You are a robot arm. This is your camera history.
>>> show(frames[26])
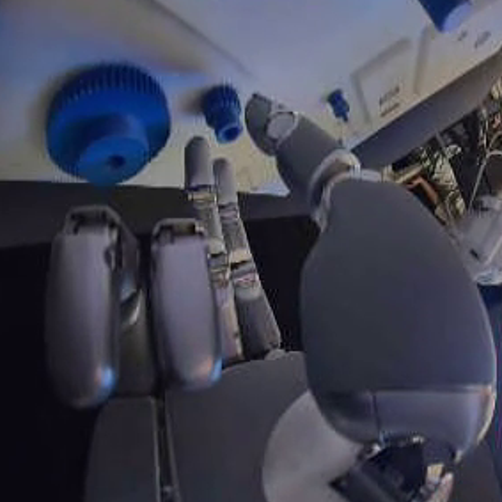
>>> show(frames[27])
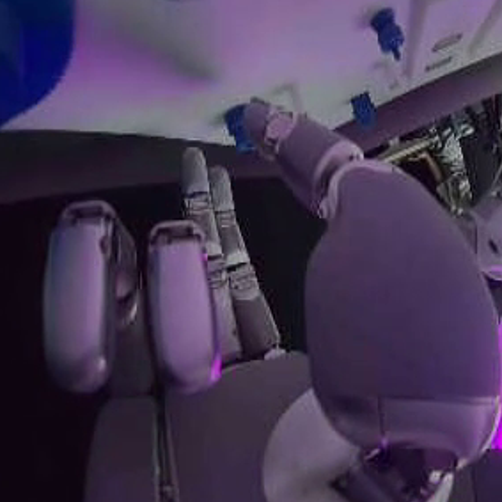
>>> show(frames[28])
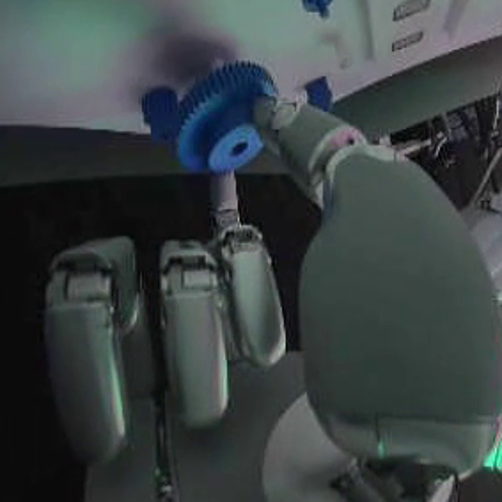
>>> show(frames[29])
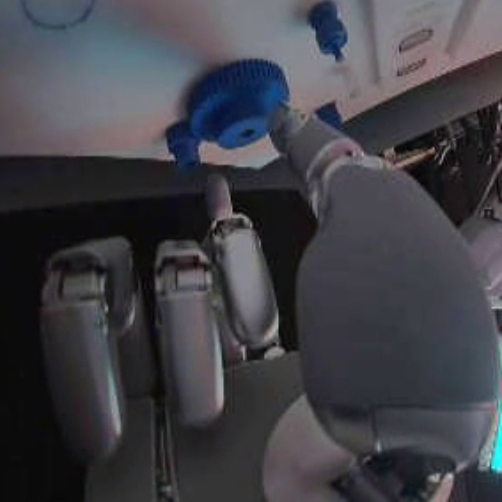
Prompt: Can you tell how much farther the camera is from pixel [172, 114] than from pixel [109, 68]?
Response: 4.9 centimetres

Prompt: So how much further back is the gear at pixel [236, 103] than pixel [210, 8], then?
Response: 4.6 centimetres

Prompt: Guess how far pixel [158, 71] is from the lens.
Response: 9.1 centimetres

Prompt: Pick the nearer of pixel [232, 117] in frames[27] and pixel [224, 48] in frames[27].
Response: pixel [224, 48] in frames[27]

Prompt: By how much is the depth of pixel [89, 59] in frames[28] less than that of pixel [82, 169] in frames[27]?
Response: 7.3 centimetres

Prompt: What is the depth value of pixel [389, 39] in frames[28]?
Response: 12.2 centimetres

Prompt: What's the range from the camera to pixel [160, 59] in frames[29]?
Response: 8.5 centimetres

